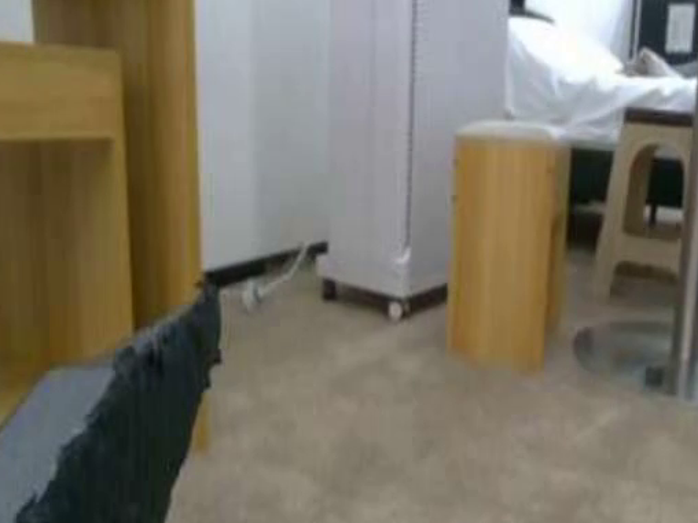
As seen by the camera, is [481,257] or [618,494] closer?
[618,494]

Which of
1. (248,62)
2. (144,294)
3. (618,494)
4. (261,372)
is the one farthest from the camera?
(248,62)

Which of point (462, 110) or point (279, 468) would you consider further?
point (462, 110)

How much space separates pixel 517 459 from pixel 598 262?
1210 mm

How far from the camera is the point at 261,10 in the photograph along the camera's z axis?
2128 mm

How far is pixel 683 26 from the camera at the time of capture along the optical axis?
4807 mm

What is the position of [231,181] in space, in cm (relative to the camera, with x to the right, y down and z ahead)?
(-34.6, -17.6, 209.3)

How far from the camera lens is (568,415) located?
1.260 m

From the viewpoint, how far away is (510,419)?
1.250 metres

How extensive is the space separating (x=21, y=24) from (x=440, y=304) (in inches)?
45.73

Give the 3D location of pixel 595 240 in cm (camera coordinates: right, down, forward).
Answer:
(112.0, -7.2, 291.2)

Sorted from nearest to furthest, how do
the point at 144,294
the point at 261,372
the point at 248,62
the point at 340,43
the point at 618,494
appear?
the point at 618,494 → the point at 144,294 → the point at 261,372 → the point at 340,43 → the point at 248,62

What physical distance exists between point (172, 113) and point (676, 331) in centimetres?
113.2

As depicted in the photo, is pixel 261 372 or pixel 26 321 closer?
pixel 26 321

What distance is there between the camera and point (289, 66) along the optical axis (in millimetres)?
2231

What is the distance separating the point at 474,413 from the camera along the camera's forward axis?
1278mm

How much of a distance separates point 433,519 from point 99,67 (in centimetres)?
68.3

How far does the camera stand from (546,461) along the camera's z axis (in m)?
1.099

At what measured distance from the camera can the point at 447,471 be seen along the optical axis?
1.076 m

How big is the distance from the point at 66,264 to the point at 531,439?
81.4 centimetres

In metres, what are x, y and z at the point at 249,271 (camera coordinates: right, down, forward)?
(-0.309, 0.027, 2.186)

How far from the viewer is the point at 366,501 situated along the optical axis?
0.995 meters

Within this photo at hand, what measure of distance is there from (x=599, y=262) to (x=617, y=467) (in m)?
1.180
